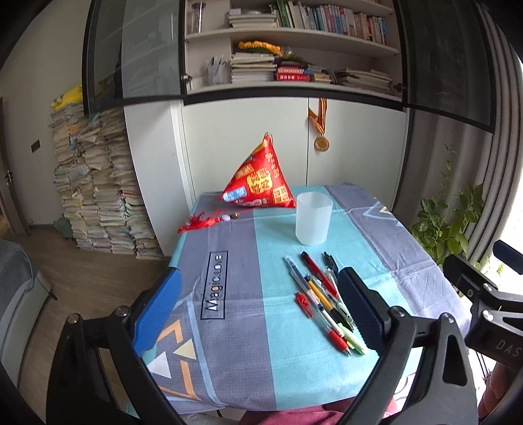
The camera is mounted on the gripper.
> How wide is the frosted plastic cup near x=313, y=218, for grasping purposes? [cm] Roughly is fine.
7
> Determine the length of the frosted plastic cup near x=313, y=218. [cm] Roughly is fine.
12
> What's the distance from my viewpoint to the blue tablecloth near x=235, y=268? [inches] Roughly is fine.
15
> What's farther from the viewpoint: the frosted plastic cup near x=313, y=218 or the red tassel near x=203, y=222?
red tassel
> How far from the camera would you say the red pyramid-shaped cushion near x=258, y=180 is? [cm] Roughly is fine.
50
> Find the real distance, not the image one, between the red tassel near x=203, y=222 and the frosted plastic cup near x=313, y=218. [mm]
273
